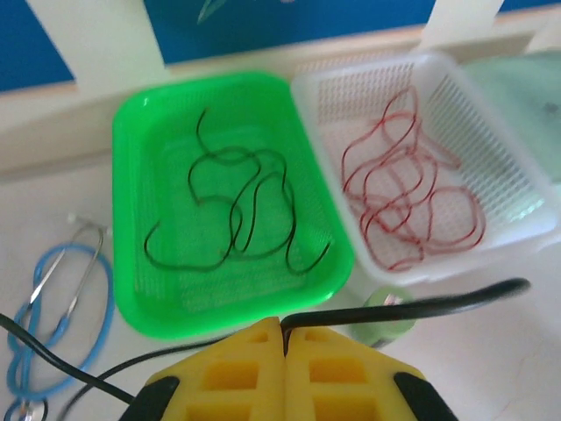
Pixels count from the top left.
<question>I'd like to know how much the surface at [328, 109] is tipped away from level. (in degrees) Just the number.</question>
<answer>79</answer>
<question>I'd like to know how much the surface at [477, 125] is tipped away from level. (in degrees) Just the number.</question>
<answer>78</answer>
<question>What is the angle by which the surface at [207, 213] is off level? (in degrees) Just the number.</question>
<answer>1</answer>
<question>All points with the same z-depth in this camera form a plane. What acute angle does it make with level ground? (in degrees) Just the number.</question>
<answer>30</answer>
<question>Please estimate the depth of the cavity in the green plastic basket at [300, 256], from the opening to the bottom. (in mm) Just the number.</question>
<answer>93</answer>
